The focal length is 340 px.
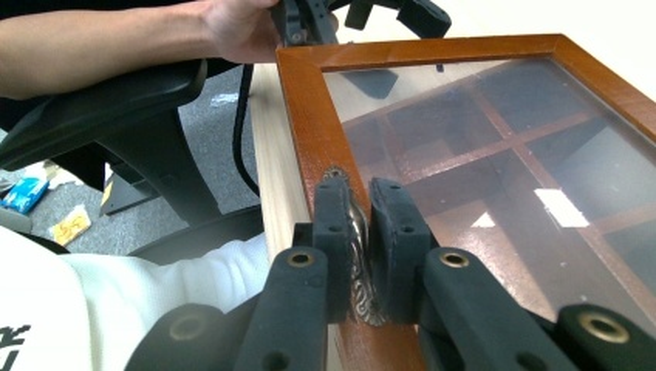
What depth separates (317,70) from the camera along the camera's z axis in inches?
7.88

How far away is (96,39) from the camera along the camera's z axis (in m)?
0.323

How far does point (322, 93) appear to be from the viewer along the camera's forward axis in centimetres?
18.9

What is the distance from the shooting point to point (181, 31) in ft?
1.025

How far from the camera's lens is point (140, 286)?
1.065ft

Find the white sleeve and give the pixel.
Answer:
[30,325]

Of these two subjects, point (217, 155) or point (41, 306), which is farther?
point (217, 155)

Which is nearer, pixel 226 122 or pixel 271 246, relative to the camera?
pixel 271 246

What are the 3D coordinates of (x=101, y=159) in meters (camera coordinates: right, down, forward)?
(-0.882, -0.103, 1.305)

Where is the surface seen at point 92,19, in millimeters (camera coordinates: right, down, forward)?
(-228, -162, 323)

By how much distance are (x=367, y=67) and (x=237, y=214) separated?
33.8 centimetres

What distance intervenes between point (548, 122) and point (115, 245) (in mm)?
1505

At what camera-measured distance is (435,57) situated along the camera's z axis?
22.3 centimetres

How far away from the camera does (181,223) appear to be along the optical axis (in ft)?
4.202

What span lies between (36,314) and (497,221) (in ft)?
1.092

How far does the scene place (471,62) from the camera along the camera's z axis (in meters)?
0.229

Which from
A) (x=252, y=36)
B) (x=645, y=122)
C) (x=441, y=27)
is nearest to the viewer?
(x=645, y=122)

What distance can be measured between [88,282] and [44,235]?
1.548 metres
